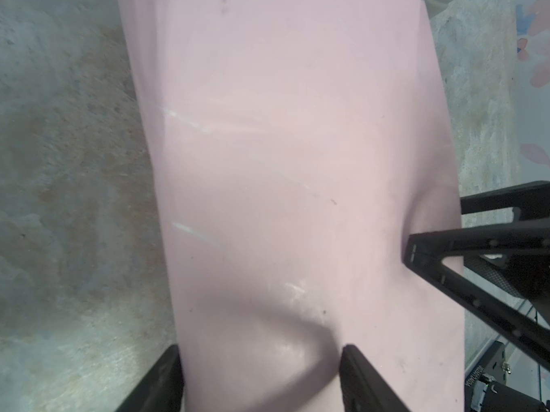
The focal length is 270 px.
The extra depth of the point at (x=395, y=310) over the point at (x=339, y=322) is 3 cm.
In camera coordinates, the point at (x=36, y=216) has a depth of 11 cm.
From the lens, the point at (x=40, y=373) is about 12 cm away.
